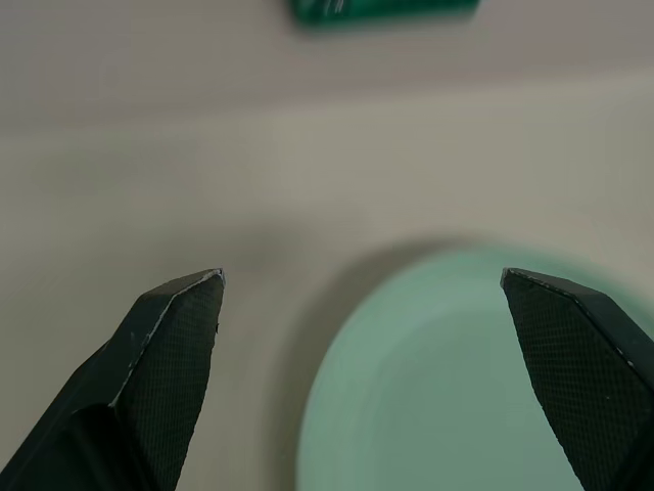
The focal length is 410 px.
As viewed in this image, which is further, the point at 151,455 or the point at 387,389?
the point at 387,389

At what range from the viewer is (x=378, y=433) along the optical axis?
160 millimetres

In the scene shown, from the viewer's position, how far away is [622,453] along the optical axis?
6.2 centimetres

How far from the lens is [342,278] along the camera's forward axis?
18.9 cm

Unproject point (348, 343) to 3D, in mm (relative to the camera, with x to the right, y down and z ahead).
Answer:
(9, 39, 169)

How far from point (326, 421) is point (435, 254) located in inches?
3.71

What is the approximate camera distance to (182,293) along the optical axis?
0.256 feet

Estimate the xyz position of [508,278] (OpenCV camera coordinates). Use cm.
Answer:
(4.5, 0.7, 10.1)

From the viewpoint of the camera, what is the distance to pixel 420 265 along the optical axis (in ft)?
0.60

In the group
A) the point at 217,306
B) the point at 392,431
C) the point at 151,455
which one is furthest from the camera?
the point at 392,431

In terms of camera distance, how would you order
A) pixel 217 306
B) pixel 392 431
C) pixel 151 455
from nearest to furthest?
pixel 151 455 < pixel 217 306 < pixel 392 431

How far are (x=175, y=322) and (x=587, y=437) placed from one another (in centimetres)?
7.6

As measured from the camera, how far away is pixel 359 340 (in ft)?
0.56

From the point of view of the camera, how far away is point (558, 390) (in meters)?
0.08

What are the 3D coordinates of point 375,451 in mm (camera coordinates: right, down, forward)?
(19, 80, 159)

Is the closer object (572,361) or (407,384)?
(572,361)

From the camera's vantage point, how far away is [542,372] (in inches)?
3.34

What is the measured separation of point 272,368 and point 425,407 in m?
0.07

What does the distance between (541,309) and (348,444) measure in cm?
10.3

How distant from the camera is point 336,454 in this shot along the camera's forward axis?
6.17 inches

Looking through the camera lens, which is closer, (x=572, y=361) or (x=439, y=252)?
(x=572, y=361)

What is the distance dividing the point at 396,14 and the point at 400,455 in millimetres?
285
